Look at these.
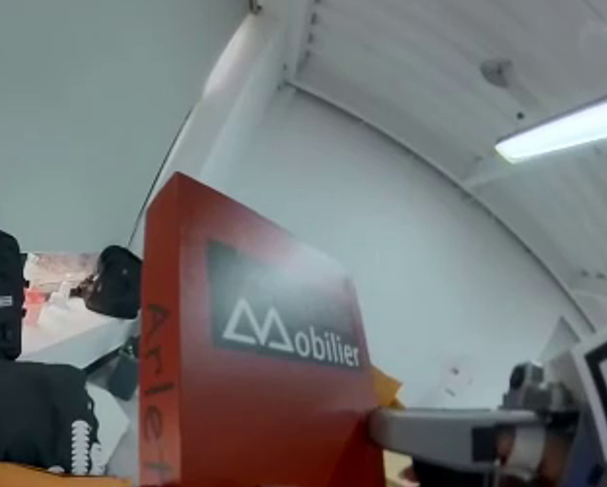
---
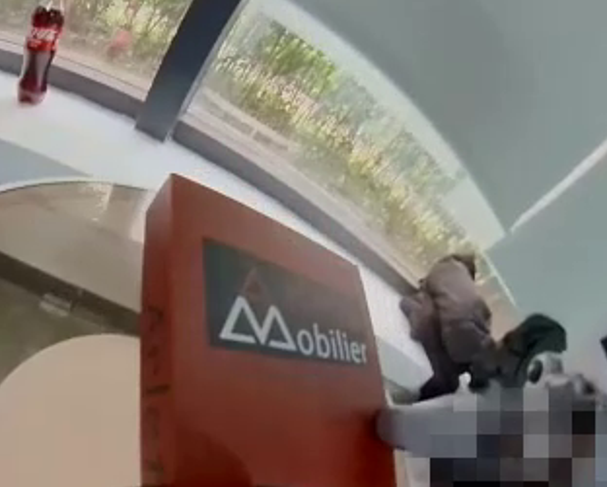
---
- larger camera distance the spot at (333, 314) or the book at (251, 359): spot at (333, 314)
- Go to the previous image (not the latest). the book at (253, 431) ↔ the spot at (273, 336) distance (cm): 4.1
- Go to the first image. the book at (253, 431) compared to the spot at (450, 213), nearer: book at (253, 431)
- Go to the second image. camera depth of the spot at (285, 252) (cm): 15.5
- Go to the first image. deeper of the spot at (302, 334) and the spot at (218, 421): spot at (302, 334)
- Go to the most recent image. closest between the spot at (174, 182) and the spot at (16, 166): spot at (174, 182)
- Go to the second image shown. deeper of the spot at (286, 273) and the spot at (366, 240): spot at (366, 240)
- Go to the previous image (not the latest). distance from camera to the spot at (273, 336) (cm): 12.1
